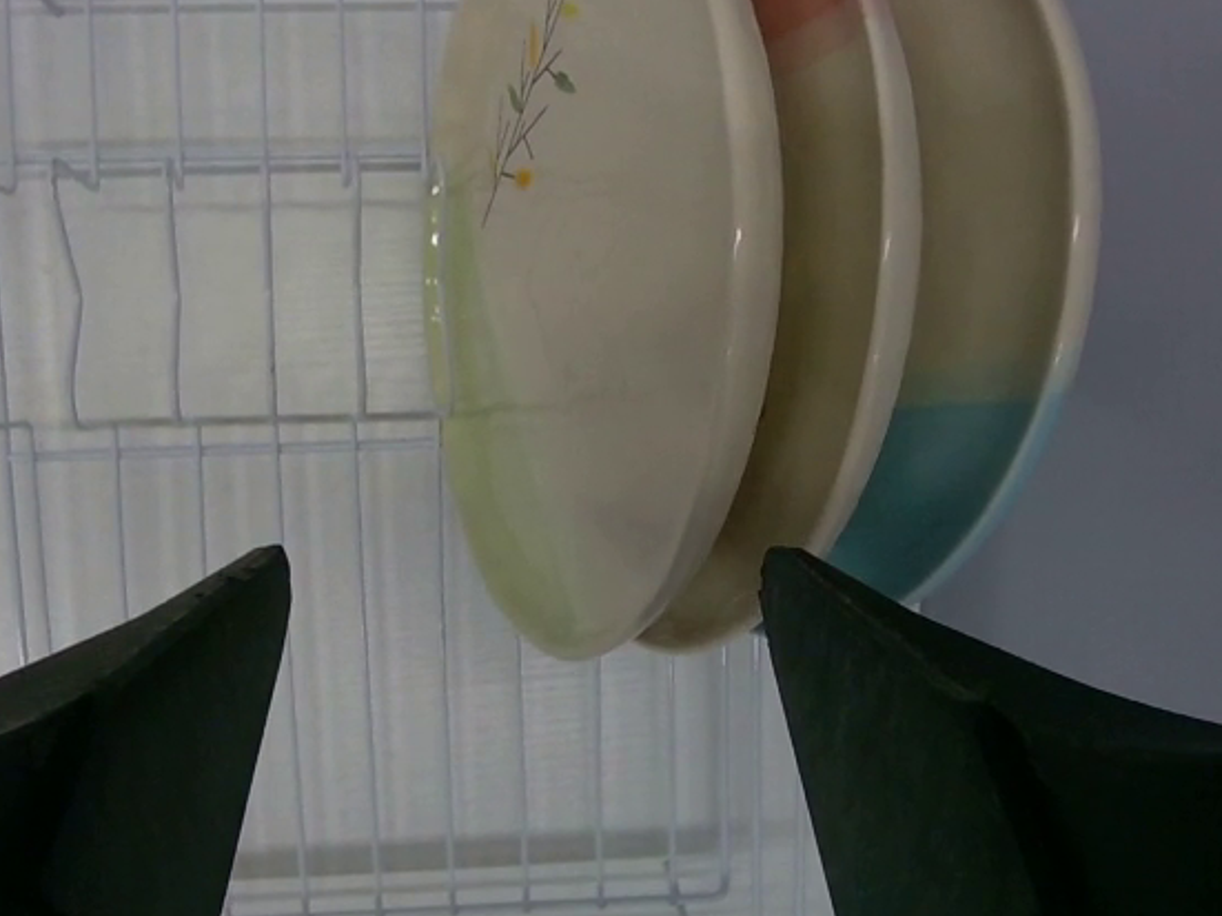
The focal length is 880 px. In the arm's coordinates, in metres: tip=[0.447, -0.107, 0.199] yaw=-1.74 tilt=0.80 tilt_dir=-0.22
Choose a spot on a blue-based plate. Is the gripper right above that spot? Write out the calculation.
Blue-based plate: at (990, 227)
Spot straight below the gripper: (504, 489)
Offset right in the picture: about 0.095 m
Offset up in the picture: about 0.062 m
Picture right, in the arm's axes = (cos(yaw), sin(yaw)) = (cos(-1.74), sin(-1.74)) = (-0.168, -0.986)
Picture up, in the arm's axes = (-sin(yaw), cos(yaw)) = (0.986, -0.168)
Move = offset right * picture right + offset up * picture up = 0.095 * (-0.168, -0.986) + 0.062 * (0.986, -0.168) = (0.045, -0.104) m
New position = tip + move = (0.447, -0.107) + (0.045, -0.104) = (0.492, -0.211) m
Distance to move = sqrt(0.045^2 + (-0.104)^2) = 0.113 m
Lined up (within 0.02 m)? 0.113 >= 0.02, so no
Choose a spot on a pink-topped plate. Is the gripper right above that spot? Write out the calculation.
Pink-topped plate: at (834, 163)
Spot straight below the gripper: (504, 489)
Offset right in the picture: about 0.061 m
Offset up in the picture: about 0.072 m
Picture right, in the arm's axes = (cos(yaw), sin(yaw)) = (cos(-1.74), sin(-1.74)) = (-0.168, -0.986)
Picture up, in the arm's axes = (-sin(yaw), cos(yaw)) = (0.986, -0.168)
Move = offset right * picture right + offset up * picture up = 0.061 * (-0.168, -0.986) + 0.072 * (0.986, -0.168) = (0.061, -0.072) m
New position = tip + move = (0.447, -0.107) + (0.061, -0.072) = (0.508, -0.179) m
Distance to move = sqrt(0.061^2 + (-0.072)^2) = 0.094 m
Lined up (within 0.02 m)? 0.094 >= 0.02, so no
